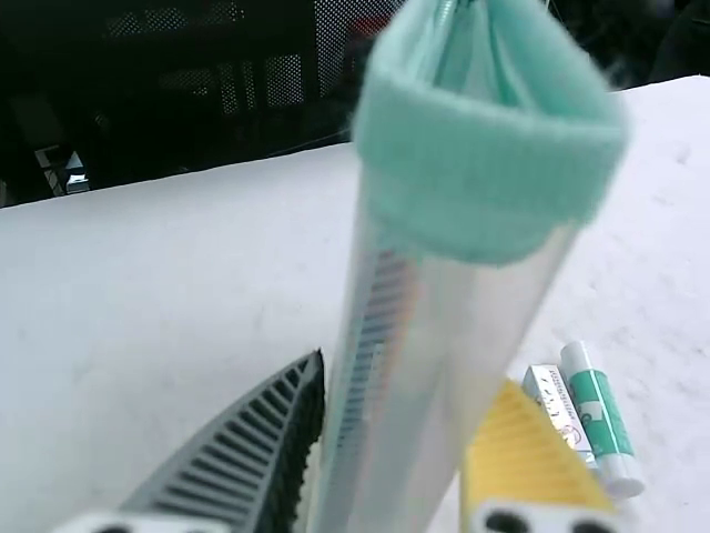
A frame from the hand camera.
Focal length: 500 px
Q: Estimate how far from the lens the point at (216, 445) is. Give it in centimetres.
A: roughly 9.4 cm
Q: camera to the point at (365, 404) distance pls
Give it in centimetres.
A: roughly 10.4 cm
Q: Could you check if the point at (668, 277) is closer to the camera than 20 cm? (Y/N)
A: N
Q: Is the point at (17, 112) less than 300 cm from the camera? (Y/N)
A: Y
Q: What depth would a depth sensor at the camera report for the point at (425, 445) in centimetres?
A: roughly 10.9 cm
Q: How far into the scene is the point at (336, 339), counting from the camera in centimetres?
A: roughly 31.1 cm
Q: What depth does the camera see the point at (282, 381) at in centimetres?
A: roughly 11.8 cm
